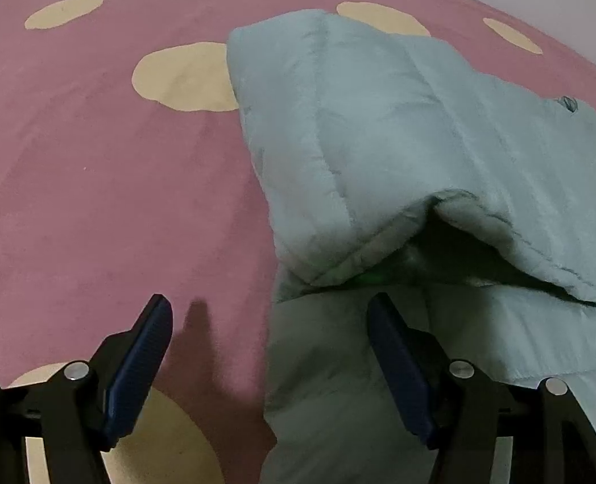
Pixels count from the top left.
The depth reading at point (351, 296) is 130 millimetres.
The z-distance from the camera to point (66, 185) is 165 millimetres.
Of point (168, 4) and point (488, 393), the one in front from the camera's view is point (488, 393).
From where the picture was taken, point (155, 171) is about 177 millimetres away.
